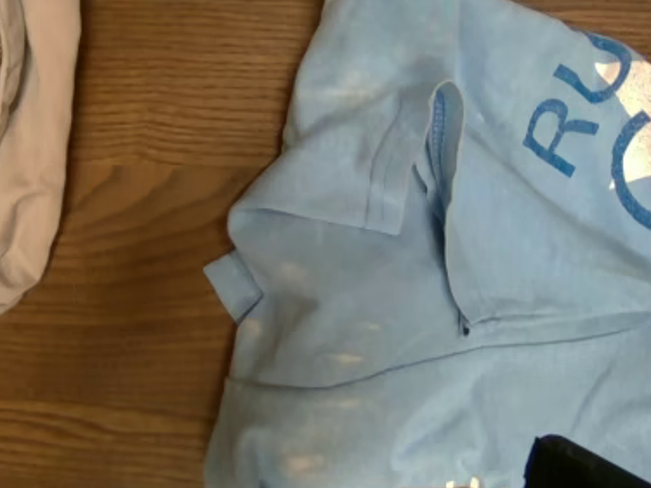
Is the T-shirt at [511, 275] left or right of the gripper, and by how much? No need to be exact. 11 cm right
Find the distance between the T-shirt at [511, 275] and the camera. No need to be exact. approx. 25 cm
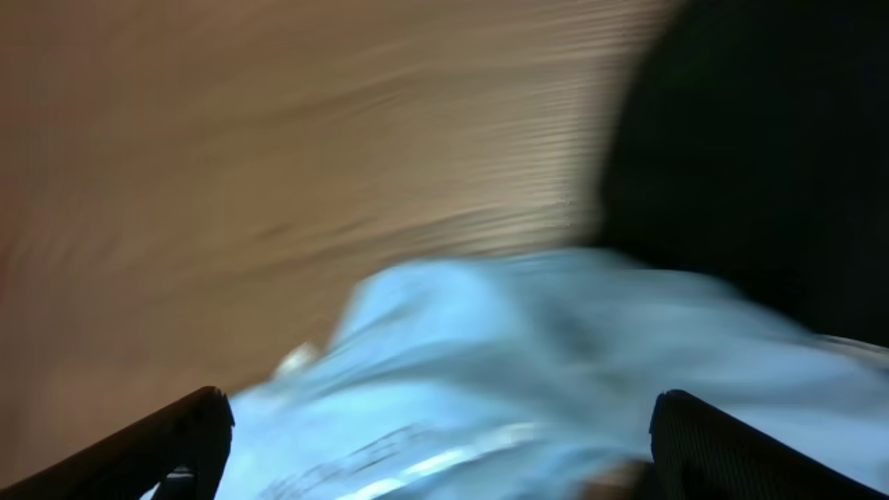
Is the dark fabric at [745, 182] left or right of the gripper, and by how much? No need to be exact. 18 cm right
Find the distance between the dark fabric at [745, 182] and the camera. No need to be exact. approx. 26 cm
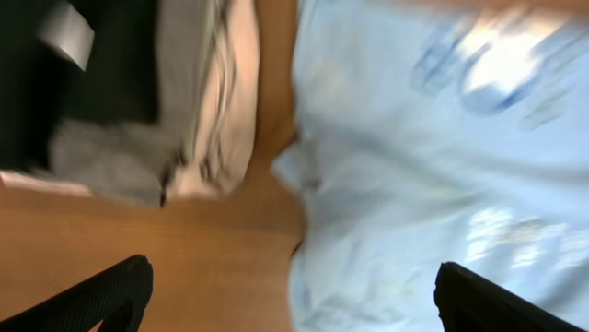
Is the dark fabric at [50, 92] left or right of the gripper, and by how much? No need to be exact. 16 cm left
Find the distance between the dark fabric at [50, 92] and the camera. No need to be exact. approx. 19 cm
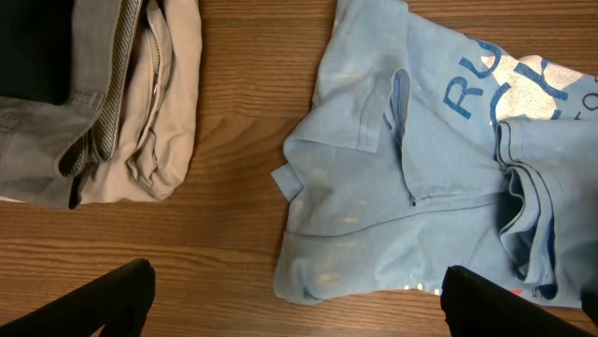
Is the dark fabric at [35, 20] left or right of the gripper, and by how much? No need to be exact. 15 cm left
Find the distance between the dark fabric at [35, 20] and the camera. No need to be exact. approx. 17 cm
